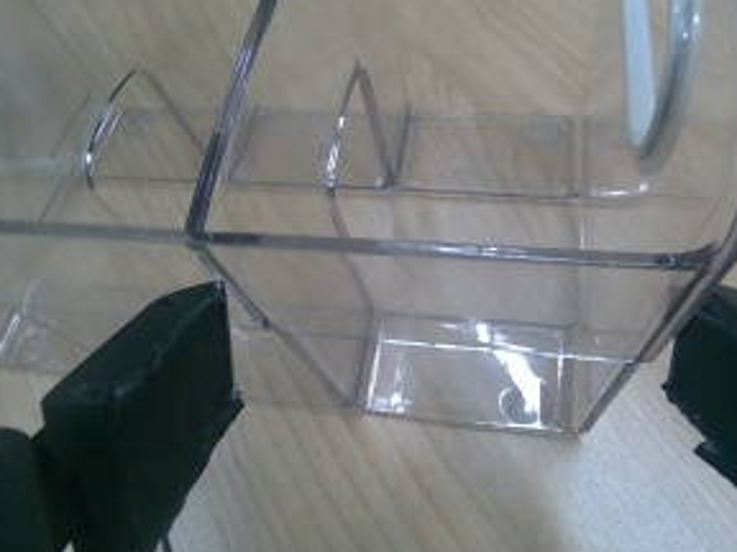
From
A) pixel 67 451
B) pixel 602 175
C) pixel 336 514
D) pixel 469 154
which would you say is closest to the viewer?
pixel 67 451

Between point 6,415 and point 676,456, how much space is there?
249 mm

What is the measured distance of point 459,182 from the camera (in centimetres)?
24.0

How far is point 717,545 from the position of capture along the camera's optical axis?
0.159m

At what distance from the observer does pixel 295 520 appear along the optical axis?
18.7 centimetres

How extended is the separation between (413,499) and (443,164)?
140 millimetres

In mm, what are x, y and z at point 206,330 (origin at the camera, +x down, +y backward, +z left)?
(8, -86, 25)

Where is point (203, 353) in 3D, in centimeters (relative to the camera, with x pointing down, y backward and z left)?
(1.2, -8.6, 2.5)

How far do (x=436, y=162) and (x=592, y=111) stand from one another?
7.2 cm

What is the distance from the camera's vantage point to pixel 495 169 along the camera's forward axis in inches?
9.43

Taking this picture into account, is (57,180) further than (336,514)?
Yes

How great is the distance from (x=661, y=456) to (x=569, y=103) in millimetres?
157

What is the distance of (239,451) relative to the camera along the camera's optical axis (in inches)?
7.95

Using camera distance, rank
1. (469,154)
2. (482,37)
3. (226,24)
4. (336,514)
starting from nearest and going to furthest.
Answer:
(336,514) < (469,154) < (482,37) < (226,24)

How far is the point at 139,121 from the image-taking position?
29.8 centimetres

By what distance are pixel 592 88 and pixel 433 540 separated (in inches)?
7.91

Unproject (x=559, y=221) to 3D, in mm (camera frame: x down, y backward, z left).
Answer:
(-22, -222, -78)

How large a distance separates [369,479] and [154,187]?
174 mm

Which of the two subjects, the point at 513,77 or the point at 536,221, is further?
the point at 513,77

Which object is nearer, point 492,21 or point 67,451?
point 67,451

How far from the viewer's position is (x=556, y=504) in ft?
0.568

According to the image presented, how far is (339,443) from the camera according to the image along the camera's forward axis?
196mm

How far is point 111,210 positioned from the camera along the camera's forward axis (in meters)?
0.272
